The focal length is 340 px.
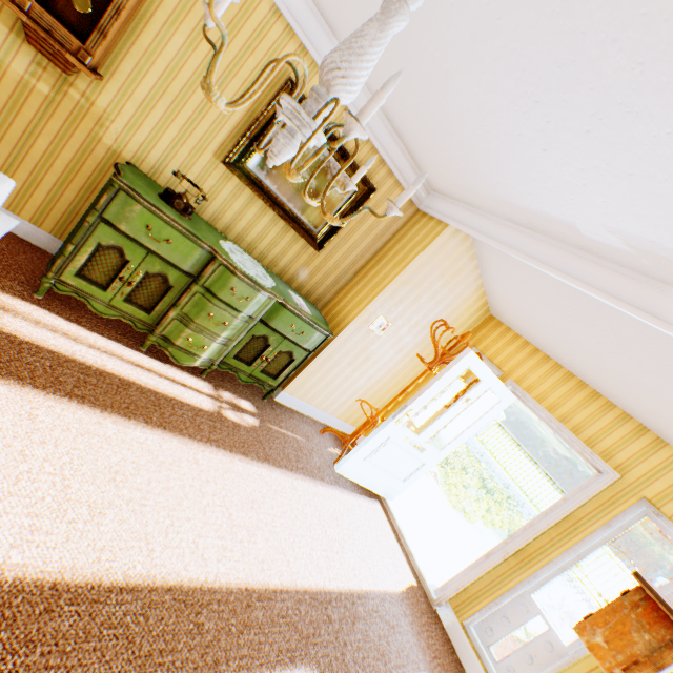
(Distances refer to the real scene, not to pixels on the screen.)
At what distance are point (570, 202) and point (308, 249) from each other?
105 inches

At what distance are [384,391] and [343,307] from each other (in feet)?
5.01

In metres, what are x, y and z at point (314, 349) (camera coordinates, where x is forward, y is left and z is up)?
(3.97, 0.25, -0.15)

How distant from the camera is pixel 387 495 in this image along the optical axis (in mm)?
4477

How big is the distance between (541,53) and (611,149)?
563mm

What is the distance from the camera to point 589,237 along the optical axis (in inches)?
91.0

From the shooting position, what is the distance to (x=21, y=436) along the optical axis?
188cm

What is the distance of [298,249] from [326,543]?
123 inches

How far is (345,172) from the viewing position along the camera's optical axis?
12.2 ft

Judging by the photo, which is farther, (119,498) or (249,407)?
(249,407)

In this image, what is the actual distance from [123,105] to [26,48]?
2.07 feet

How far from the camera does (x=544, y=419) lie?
379cm

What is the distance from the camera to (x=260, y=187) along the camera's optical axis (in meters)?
3.50

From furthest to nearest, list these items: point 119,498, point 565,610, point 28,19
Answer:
point 565,610 → point 28,19 → point 119,498

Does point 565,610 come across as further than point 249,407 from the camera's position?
Yes

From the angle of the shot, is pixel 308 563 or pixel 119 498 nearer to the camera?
pixel 119 498

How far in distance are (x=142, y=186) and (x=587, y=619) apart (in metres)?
4.13

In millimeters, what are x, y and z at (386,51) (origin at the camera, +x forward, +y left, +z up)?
(2479, -368, 2103)

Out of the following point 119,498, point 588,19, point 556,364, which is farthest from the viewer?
point 556,364

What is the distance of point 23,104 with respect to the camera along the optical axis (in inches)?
104

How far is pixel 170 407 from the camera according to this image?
2.89m

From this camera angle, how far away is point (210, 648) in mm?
1802

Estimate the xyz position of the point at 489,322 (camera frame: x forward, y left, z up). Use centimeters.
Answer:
(480, -218, 20)
